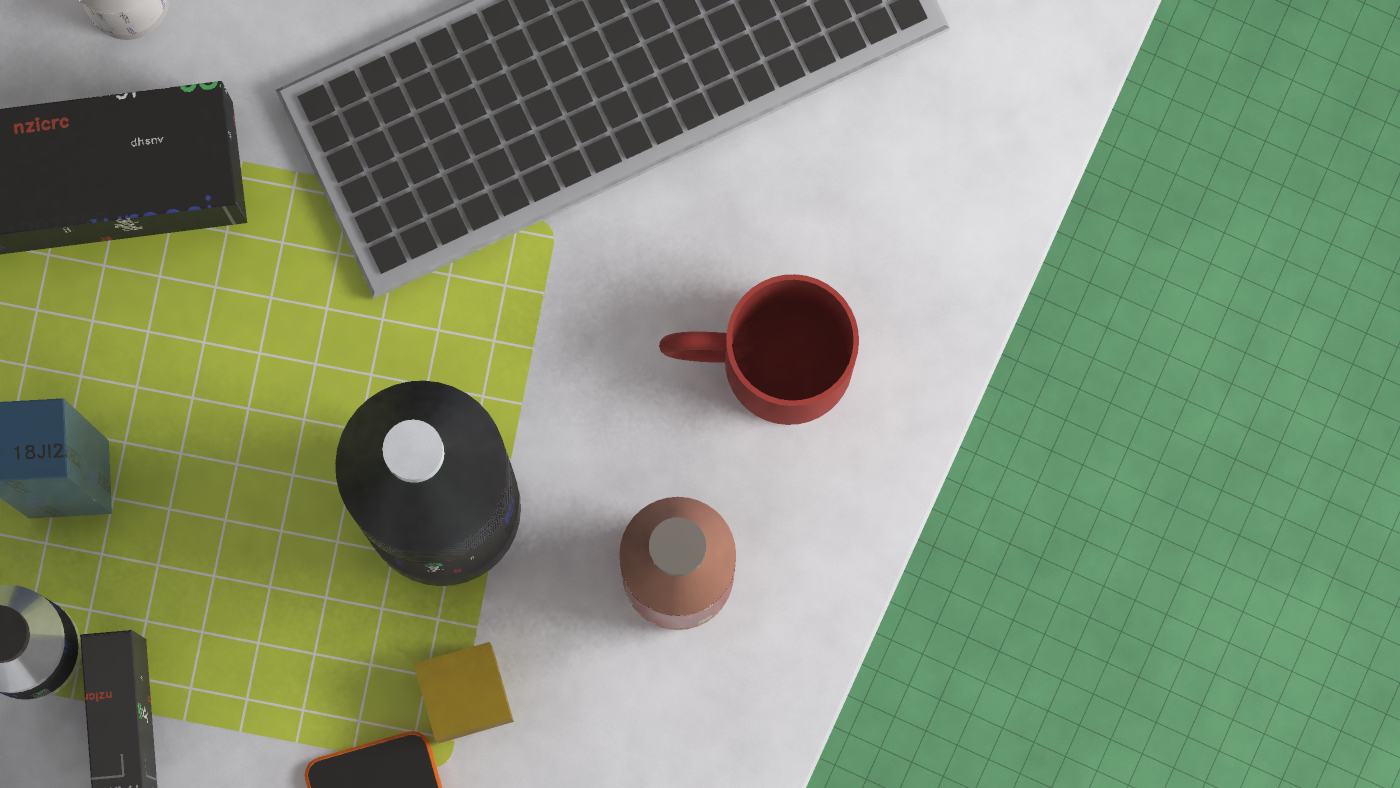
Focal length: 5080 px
Prompt: Is the bottle located at 677,562 small enough across to fit a 0.032 m opening? Return a boolean.
Response: False

Prompt: I want to know how far the bottle located at 677,562 is from the camera. [m]
Response: 2.65

